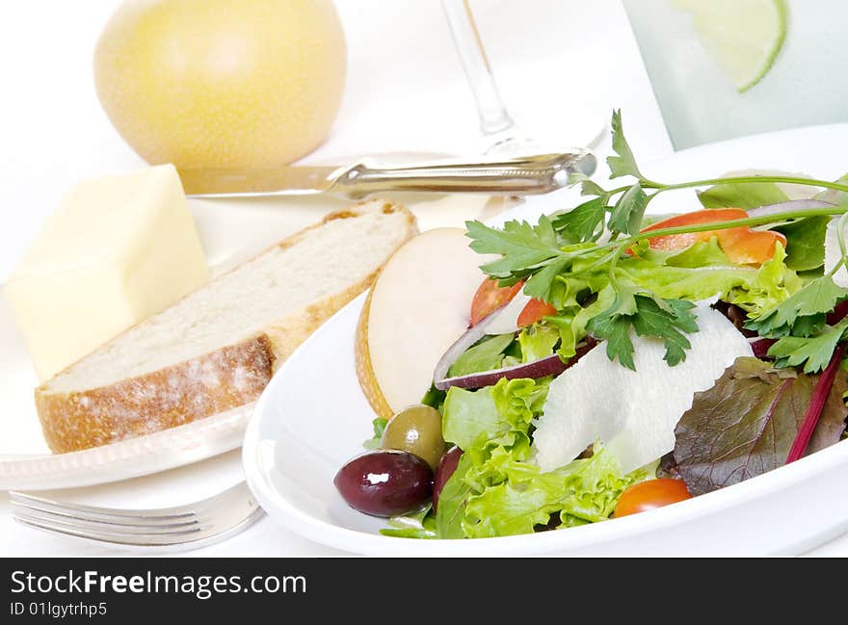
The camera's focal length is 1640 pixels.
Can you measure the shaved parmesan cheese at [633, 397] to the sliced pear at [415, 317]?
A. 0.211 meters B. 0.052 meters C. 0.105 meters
C
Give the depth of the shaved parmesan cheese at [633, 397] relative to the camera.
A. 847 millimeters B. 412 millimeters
B
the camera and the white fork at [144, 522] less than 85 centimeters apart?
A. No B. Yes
B
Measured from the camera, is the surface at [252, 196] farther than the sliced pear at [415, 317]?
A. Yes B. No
A
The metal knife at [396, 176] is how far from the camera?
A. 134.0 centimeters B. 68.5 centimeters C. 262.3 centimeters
B
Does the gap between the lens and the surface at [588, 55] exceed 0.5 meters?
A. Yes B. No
A
